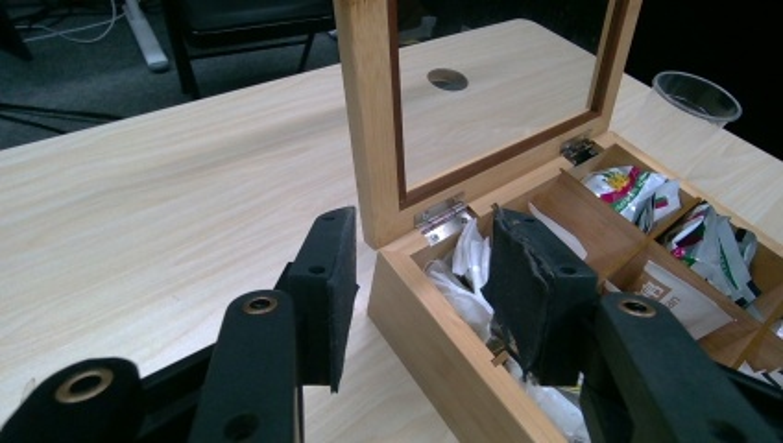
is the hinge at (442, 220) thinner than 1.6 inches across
yes
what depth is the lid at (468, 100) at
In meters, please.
Depth: 0.222 meters.
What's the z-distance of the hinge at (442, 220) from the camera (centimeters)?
The depth is 23.4 centimeters.
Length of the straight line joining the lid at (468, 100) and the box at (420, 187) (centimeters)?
I'd say 5.5 centimeters.
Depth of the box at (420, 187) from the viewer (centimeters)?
22.3 centimeters.
